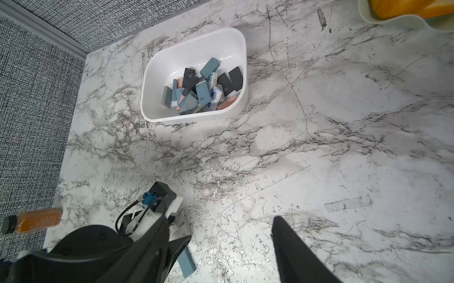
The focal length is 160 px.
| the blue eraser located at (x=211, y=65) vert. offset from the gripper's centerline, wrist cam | Up by 62 millimeters |
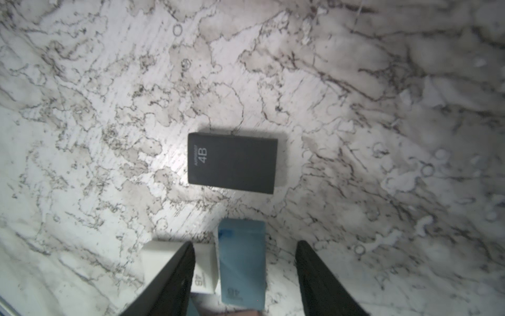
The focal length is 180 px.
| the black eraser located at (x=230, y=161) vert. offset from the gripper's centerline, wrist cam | Up by 45 millimeters |
